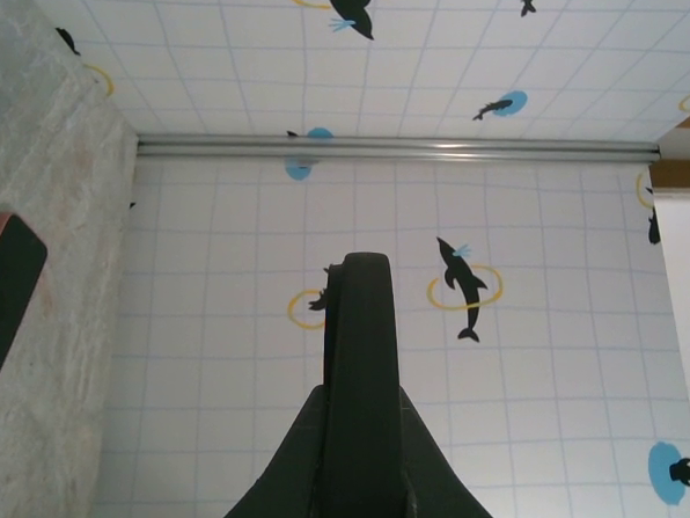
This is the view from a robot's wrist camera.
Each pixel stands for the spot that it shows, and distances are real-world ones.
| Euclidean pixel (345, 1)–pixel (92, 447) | 0.652 m. |
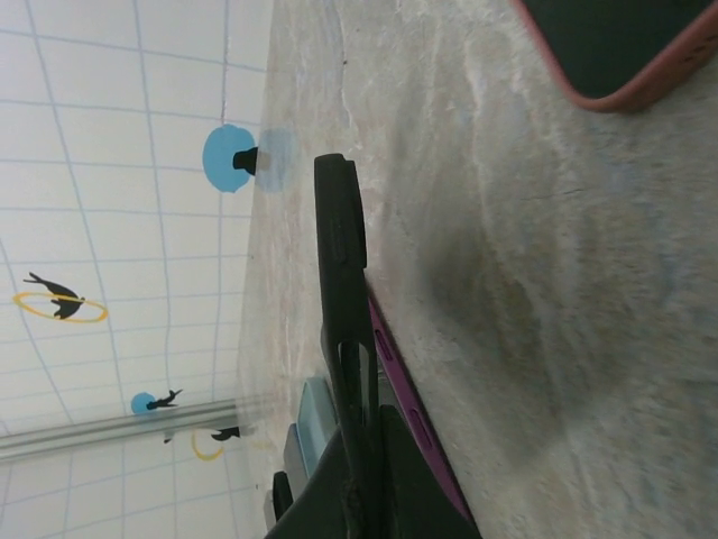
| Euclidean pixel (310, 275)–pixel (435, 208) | 0.175 m. |
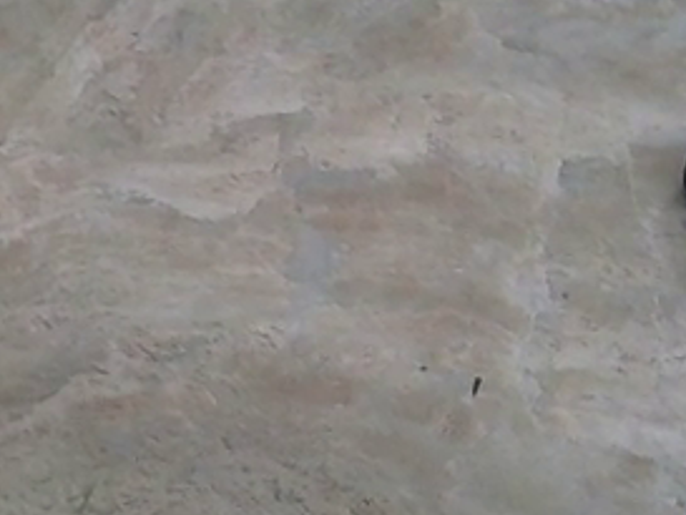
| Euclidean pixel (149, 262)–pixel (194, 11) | 0.117 m. |
